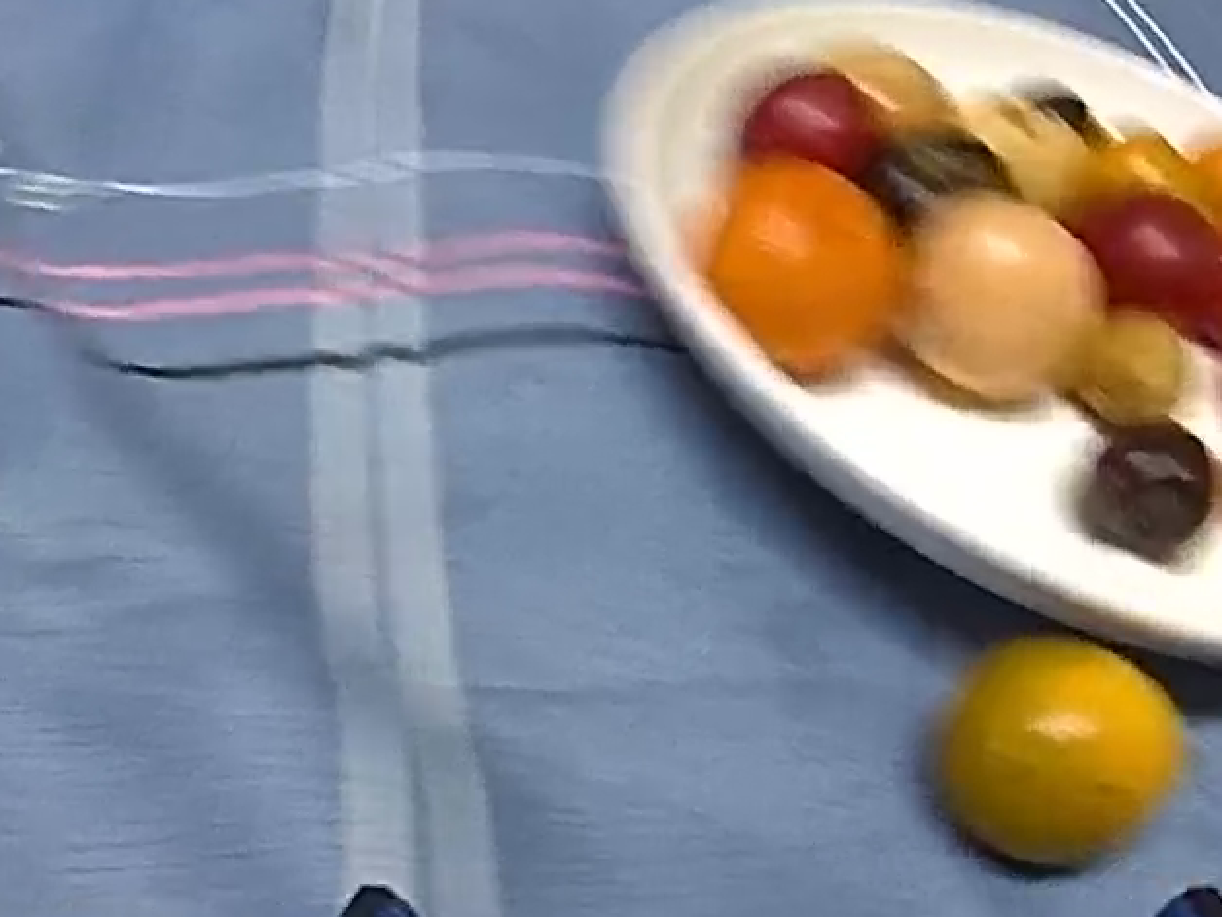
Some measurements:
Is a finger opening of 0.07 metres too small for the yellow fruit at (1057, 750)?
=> no
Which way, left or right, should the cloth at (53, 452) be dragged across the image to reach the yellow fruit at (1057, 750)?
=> right
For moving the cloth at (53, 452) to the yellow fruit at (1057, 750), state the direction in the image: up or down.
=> down
